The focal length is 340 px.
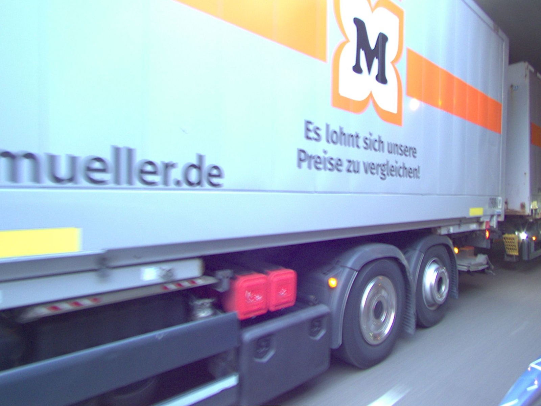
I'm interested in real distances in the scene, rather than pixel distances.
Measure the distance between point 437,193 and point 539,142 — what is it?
4645 mm

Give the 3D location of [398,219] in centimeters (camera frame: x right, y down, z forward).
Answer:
(118, 15, 310)

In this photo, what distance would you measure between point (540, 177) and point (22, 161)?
803cm

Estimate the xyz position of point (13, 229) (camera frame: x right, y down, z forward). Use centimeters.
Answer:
(-94, 9, 123)

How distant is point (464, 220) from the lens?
4.28 m

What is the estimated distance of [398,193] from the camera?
3.10m

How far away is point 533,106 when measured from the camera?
6.03 metres

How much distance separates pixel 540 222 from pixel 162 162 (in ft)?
26.2

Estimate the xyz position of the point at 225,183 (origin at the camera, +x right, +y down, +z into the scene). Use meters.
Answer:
(-0.24, -0.10, 1.78)

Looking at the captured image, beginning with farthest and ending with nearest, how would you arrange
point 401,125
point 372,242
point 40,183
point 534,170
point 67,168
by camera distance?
point 534,170, point 372,242, point 401,125, point 67,168, point 40,183

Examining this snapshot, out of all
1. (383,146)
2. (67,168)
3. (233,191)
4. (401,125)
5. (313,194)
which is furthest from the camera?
(401,125)

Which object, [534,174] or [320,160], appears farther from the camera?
[534,174]

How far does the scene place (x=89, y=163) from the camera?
1404 millimetres

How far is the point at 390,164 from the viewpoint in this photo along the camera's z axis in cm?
282

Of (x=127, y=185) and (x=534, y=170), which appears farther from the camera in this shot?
(x=534, y=170)

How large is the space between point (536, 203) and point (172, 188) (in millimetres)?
7205

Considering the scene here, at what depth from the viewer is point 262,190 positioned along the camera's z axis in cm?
191

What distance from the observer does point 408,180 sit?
322 cm

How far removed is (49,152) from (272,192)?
1.16 meters

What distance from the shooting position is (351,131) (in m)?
2.64

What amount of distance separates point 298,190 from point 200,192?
2.45 ft

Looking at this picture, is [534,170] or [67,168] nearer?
[67,168]

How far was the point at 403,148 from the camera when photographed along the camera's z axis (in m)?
2.93
